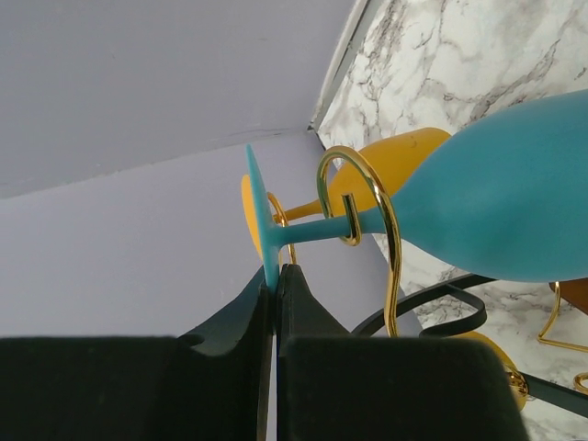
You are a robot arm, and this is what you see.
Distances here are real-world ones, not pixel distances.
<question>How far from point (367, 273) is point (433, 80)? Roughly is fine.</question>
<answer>approx 13 inches</answer>
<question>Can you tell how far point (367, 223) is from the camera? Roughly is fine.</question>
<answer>The depth is 6 inches.</answer>
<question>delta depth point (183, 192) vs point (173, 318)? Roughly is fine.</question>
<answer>Depth difference is 3 inches.</answer>
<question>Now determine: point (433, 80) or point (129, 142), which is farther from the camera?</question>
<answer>My answer is point (129, 142).</answer>
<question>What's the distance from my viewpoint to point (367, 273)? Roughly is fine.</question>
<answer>Maybe 24 inches.</answer>
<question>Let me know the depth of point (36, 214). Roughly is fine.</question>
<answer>Somewhere near 20 inches.</answer>
